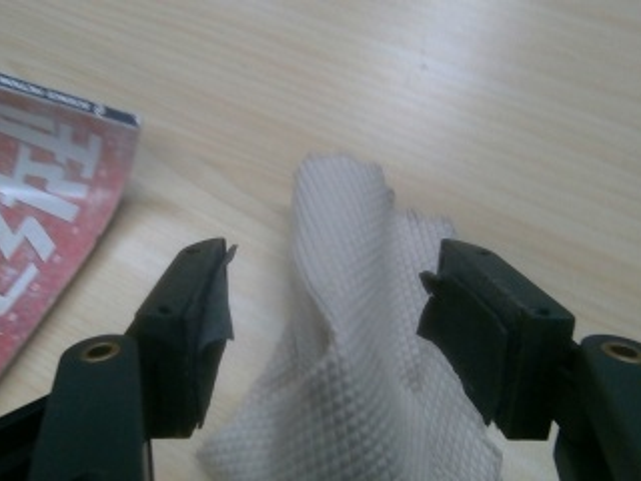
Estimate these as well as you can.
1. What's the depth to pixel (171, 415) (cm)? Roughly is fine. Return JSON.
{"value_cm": 7}
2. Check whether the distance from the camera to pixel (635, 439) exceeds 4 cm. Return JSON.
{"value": true}
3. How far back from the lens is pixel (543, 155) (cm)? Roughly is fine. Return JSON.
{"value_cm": 23}
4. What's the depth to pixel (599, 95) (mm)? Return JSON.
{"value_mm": 251}
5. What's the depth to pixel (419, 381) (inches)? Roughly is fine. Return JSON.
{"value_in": 6}
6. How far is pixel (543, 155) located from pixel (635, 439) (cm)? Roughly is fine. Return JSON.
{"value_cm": 20}
